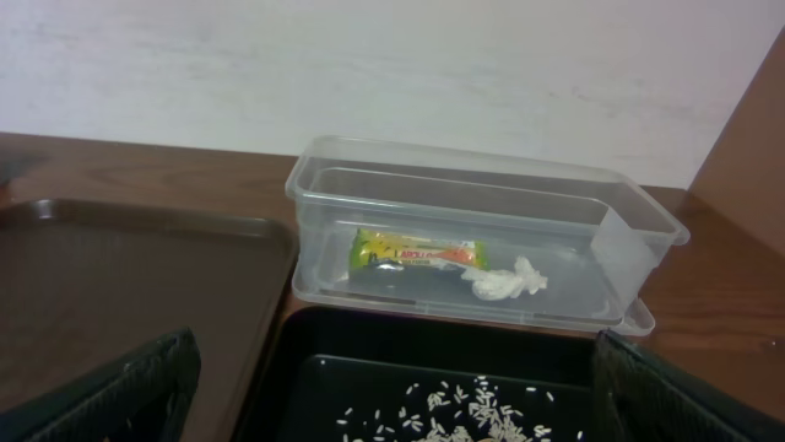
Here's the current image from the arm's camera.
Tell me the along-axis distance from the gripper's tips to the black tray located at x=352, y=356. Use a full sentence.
Along where the gripper points, the separation between its tips and the black tray located at x=352, y=356 is 15.5 centimetres.
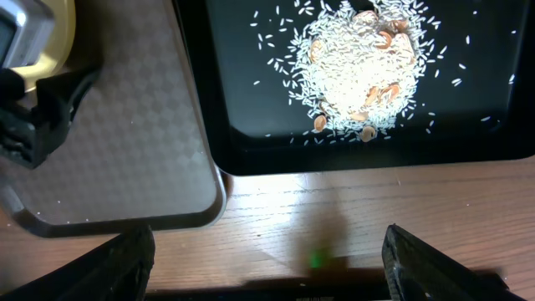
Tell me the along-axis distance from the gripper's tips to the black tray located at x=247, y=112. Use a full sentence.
Along where the gripper points, the separation between its tips and the black tray located at x=247, y=112 is 18.4 centimetres.
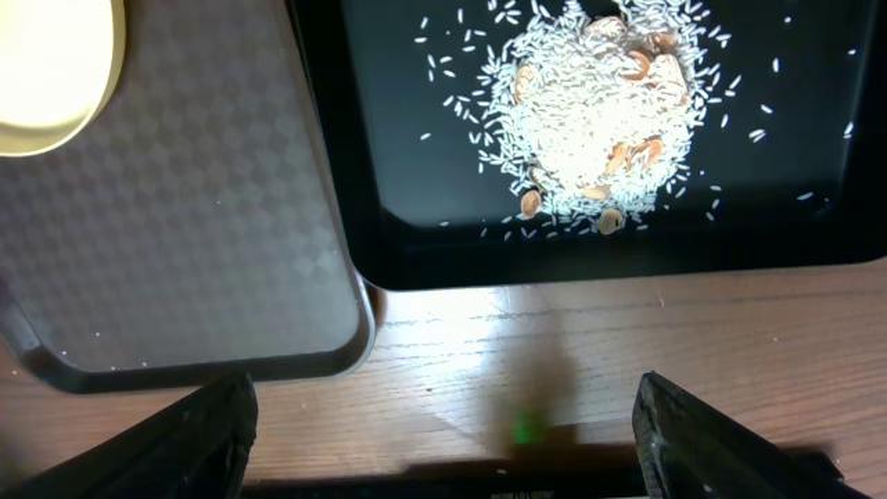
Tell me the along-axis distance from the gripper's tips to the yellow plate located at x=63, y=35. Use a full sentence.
Along where the gripper points, the separation between its tips and the yellow plate located at x=63, y=35 is 21.4 centimetres.
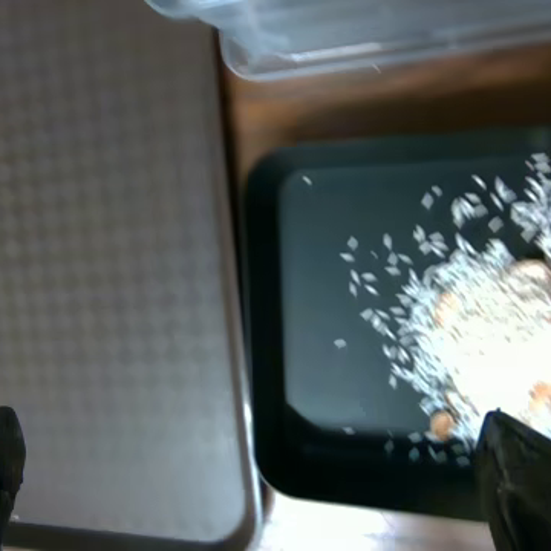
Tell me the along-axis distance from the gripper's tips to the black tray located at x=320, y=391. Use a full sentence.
Along where the gripper points, the separation between its tips and the black tray located at x=320, y=391 is 16.7 centimetres.
